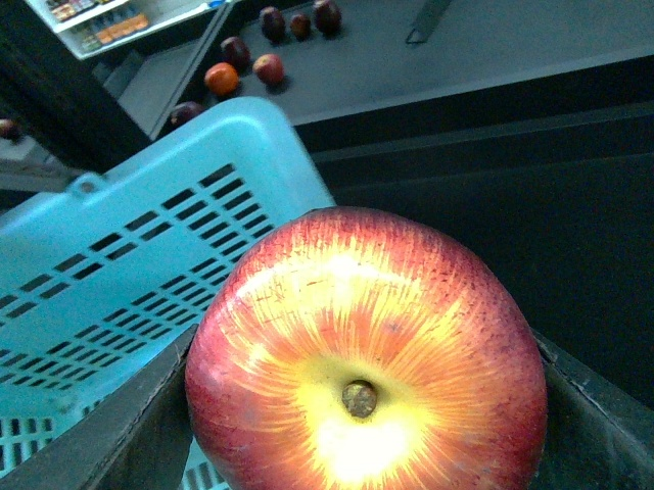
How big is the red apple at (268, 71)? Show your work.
Actual span ≈ 6.8 cm
Opposite edges: (268, 54), (268, 84)
Span in the image = 84 - 54 = 30 px
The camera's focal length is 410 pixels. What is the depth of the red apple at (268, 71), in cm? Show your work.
Distance = focal length × actual span / span in the image = 410 × 6.8 / 30 = 92.9 cm
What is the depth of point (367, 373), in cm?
6.9
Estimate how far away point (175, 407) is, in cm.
7.8
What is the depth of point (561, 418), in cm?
7.7
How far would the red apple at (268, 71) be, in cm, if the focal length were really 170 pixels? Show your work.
Distance = focal length × actual span / span in the image = 170 × 6.8 / 30 = 38.5 cm
